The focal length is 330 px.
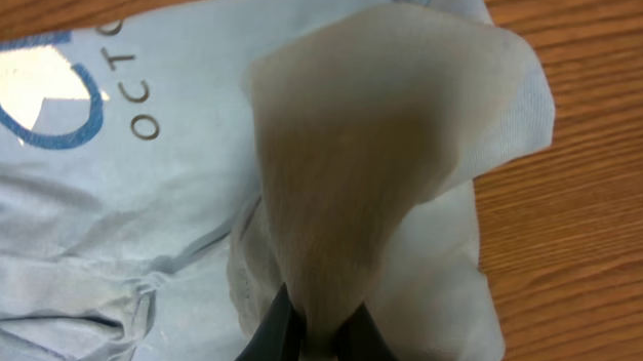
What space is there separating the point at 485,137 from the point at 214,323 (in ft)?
0.637

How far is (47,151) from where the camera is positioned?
18.0 cm

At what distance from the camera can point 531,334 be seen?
0.709ft

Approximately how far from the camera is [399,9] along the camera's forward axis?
0.171 metres

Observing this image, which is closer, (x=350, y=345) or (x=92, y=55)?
(x=350, y=345)

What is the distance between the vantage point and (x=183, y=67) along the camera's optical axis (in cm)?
17.4

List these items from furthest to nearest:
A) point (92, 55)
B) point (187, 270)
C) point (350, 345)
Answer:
point (187, 270) → point (92, 55) → point (350, 345)

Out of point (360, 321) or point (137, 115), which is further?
point (137, 115)

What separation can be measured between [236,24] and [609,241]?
0.252 metres

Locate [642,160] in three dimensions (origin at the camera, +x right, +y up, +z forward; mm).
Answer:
(186, 12, 194)

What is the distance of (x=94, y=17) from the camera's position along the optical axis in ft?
0.546

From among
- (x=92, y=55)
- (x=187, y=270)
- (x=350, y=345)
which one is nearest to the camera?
(x=350, y=345)

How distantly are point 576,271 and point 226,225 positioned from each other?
0.711ft

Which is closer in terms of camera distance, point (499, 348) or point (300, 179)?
point (300, 179)

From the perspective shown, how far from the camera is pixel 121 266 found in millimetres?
194

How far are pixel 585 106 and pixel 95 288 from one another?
30.2 cm

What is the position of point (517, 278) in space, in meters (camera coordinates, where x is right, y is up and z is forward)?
(0.122, -0.061, 0.207)

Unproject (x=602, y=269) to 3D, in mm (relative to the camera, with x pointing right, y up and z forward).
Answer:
(175, -55, 208)

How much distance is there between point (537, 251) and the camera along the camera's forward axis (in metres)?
0.204

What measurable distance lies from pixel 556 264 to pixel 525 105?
10.2cm

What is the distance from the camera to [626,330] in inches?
8.58

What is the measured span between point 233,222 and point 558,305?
0.688 ft

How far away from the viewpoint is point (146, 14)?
0.546ft
